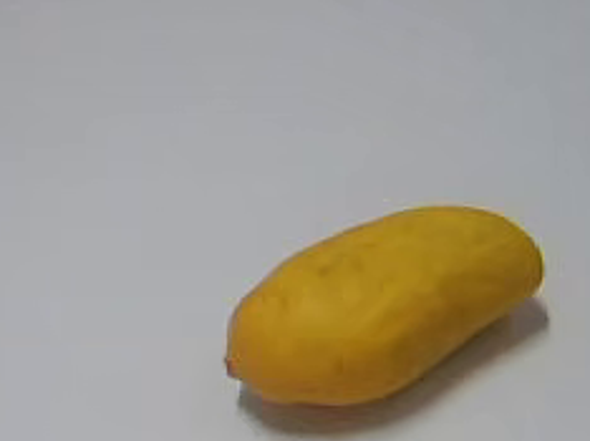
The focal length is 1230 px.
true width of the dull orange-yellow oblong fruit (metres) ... 0.063
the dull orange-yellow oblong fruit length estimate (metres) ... 0.126
